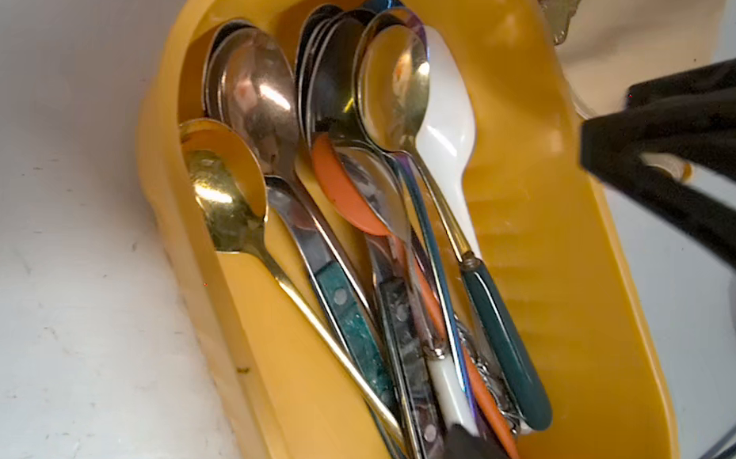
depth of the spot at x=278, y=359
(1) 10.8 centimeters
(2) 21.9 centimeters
2

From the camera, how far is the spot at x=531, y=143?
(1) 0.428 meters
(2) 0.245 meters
2

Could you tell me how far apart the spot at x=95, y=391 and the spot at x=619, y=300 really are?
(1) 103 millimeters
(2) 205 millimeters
2

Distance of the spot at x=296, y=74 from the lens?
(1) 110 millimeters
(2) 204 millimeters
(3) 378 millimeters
2

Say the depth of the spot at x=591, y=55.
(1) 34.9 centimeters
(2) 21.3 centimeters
1

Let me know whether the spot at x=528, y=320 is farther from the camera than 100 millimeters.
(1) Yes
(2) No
1

